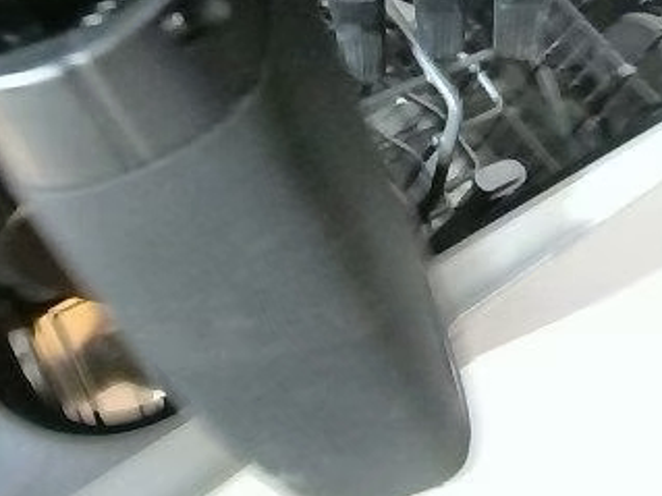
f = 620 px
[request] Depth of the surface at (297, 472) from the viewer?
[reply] 9.0 cm.
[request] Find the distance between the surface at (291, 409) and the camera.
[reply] 7.9 cm.
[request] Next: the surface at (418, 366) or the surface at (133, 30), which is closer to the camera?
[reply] The surface at (133, 30).
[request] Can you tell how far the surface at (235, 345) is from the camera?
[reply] 7.0 cm.
